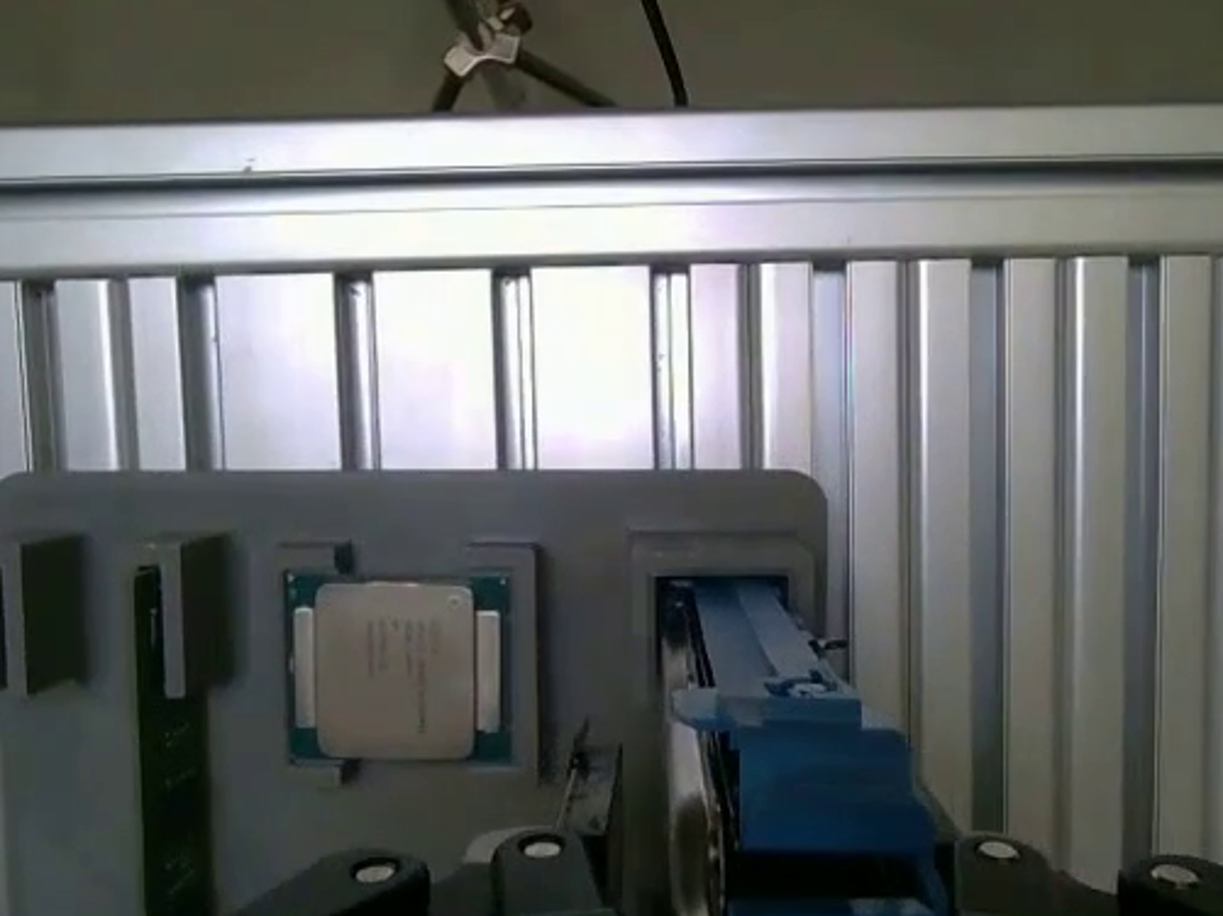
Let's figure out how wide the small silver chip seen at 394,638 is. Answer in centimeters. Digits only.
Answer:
3.7
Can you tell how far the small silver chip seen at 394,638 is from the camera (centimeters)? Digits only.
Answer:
22.2
